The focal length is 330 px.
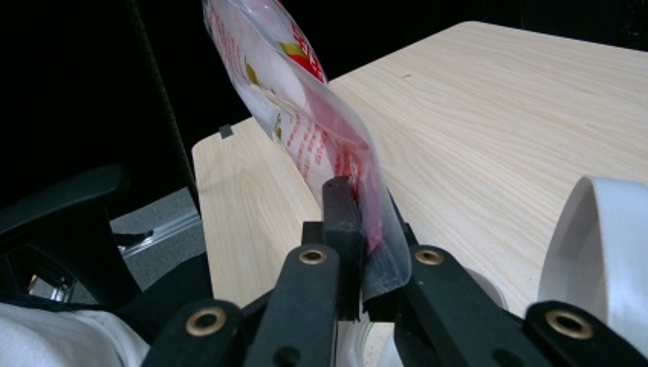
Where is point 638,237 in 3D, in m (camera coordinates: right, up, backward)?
(0.068, -0.012, -0.071)

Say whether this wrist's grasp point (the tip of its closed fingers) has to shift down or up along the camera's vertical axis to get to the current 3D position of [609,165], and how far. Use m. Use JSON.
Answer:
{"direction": "up", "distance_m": 0.023}

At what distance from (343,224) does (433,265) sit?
0.023 metres

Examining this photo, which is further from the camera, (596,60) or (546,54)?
(546,54)

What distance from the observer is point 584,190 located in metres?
0.101

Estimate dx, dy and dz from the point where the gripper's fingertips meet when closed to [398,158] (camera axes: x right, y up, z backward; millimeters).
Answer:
(81, 37, -287)

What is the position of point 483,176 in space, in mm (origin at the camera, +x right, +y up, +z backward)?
(164, 7, -338)

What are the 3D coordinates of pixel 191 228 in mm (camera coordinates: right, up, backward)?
(-544, -187, -1369)

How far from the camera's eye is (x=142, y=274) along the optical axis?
49.49 inches

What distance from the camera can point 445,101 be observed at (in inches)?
18.17

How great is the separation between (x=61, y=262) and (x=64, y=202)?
117mm

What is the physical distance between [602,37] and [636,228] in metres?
1.619

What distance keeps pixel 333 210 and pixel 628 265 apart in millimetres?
64

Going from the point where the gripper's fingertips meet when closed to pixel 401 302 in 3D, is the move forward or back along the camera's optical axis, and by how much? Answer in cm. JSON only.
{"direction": "back", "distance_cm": 4.0}

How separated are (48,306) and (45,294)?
4.196 ft

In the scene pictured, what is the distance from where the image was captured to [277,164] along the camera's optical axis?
463 millimetres

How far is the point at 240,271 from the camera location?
13.26 inches

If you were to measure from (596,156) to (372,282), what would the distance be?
34.8cm

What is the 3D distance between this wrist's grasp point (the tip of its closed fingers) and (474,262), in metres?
0.205

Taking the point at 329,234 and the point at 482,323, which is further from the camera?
the point at 329,234

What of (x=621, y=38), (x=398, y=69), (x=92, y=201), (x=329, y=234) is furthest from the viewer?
(x=621, y=38)

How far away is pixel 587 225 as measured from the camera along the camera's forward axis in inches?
4.29

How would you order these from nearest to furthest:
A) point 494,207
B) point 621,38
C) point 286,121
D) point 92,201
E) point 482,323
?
point 482,323, point 286,121, point 494,207, point 92,201, point 621,38

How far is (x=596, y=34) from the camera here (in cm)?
124.2

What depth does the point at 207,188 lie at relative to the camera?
0.468m

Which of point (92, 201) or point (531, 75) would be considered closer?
point (92, 201)

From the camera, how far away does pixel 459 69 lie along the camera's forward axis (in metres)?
0.518
